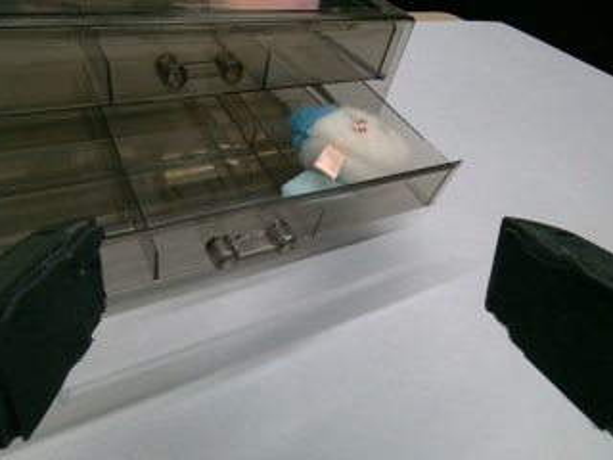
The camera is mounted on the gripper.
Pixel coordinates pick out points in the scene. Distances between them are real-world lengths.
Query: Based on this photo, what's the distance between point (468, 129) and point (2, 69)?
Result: Approximately 13.5 inches.
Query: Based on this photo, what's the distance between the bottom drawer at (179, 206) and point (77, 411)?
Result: Approximately 4.4 inches.
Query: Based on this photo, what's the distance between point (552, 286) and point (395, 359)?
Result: Approximately 4.9 inches.
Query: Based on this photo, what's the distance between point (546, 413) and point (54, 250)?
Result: Approximately 8.3 inches.
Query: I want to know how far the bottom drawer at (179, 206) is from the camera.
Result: Roughly 8.7 inches from the viewpoint.
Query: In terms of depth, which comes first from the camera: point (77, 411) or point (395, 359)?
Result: That's point (77, 411).
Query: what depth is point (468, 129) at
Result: Looks like 14.8 inches.
